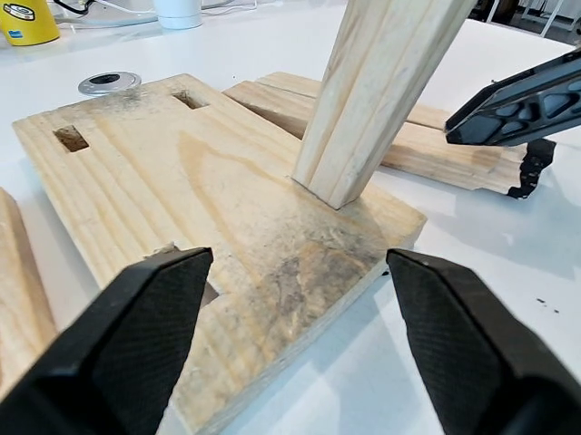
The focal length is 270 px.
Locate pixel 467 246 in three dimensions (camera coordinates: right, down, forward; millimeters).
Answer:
(101, 6, 161)

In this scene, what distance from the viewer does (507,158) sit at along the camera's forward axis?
0.637 ft

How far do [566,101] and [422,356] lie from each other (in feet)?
0.613

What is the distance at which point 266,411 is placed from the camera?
10.4 cm

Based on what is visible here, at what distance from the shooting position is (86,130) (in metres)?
0.176

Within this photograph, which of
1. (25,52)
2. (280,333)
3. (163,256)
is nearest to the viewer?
(163,256)

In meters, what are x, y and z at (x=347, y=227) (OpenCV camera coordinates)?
(0.025, -0.004, 0.132)

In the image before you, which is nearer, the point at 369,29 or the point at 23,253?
the point at 369,29

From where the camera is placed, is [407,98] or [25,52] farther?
[25,52]

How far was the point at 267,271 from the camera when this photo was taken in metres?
0.114

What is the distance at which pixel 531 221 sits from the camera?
177mm

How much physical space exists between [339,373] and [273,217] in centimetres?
7.5

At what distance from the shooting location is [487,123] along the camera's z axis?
18.5cm

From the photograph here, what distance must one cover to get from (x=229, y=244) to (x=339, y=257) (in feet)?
0.163

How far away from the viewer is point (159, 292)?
66 mm

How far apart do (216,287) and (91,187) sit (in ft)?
0.306

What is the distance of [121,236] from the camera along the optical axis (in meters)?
0.124

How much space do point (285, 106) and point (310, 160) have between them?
0.107 metres

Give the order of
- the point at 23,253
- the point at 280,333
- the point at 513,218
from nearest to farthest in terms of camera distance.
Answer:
the point at 280,333, the point at 23,253, the point at 513,218

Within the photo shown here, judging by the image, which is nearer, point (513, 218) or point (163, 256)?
point (163, 256)

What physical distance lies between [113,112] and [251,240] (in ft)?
0.509

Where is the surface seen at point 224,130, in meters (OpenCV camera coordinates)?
(-0.048, -0.071, 0.185)

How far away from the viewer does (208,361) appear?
0.092 m
